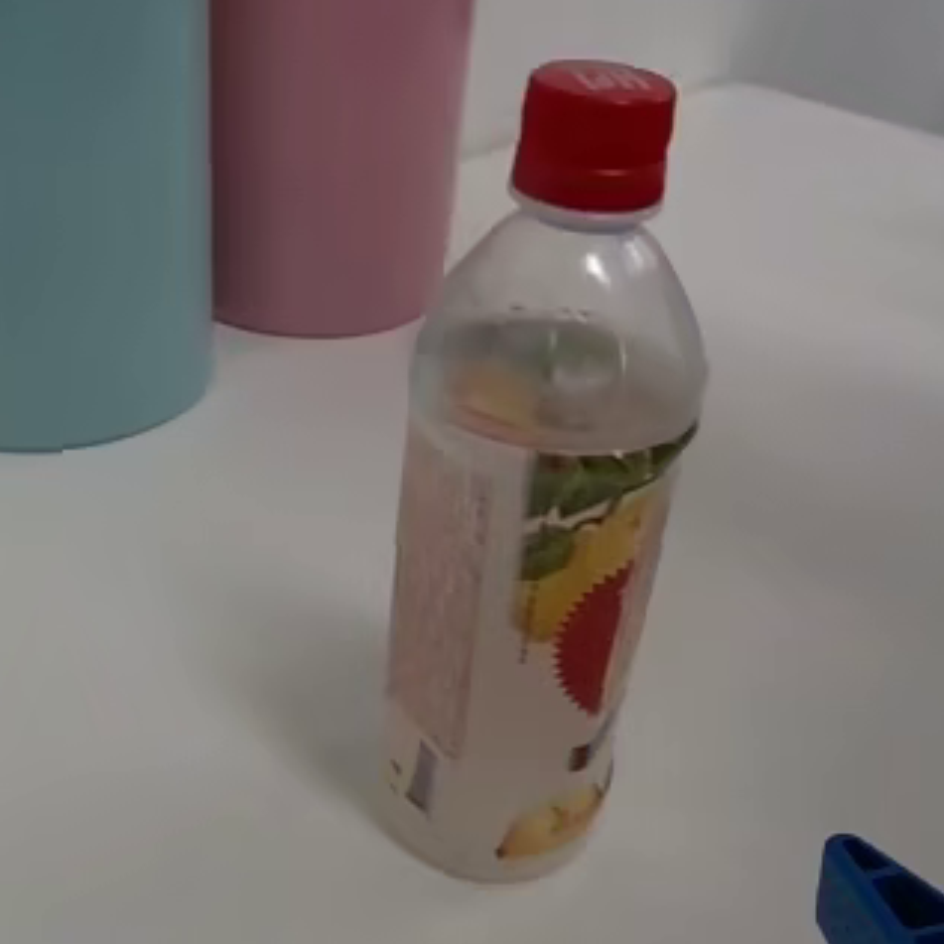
**If this photo were placed immediately to the left of another photo, would the light blue bin at (10, 72) be closer to the join than to this photo's outer edge?**
no

**Sliding the light blue bin at (10, 72) straight sideways out of the frame, which way is the longer trip, left or right?**
right

